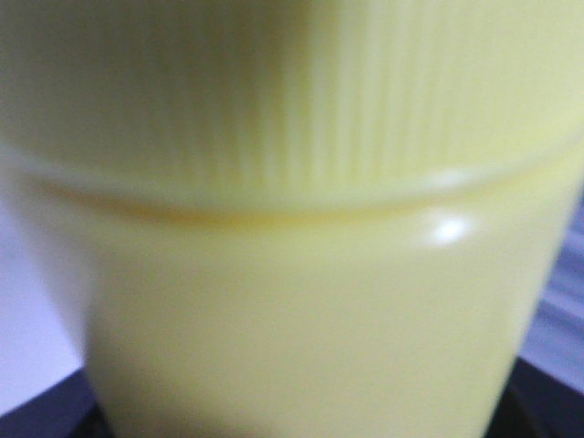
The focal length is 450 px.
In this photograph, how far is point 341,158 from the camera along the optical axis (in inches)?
1.88

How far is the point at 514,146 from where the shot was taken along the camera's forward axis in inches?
2.30

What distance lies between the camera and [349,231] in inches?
1.86

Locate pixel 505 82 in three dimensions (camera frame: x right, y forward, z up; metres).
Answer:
(0.025, 0.052, 0.015)

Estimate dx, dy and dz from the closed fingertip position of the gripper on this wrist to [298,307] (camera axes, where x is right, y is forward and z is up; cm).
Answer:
(-0.2, -7.4, 2.3)

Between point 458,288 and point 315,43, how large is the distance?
0.098 ft

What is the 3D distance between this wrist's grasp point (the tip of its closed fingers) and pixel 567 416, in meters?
0.072

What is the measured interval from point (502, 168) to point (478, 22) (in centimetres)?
2.0

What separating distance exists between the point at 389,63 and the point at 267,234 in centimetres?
2.1

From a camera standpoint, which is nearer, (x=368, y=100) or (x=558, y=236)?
(x=368, y=100)

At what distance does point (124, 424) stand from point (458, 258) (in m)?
0.051

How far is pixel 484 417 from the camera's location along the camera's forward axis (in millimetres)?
61

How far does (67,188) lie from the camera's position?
5.1 centimetres

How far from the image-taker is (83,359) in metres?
0.046

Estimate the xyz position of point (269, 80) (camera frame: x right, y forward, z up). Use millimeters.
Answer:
(-2, 44, 12)

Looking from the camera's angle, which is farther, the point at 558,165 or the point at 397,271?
the point at 558,165

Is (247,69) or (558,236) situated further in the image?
(558,236)

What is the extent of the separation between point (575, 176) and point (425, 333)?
43 millimetres

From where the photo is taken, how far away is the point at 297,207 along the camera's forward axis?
0.048m

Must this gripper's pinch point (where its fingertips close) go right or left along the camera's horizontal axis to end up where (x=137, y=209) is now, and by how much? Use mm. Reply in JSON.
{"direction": "left", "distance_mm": 19}

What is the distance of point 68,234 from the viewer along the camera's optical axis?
0.050 metres

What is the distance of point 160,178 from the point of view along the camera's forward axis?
0.048m

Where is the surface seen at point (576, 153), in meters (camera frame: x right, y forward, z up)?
(0.045, 0.070, 0.008)

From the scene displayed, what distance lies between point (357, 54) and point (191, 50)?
1.6 centimetres
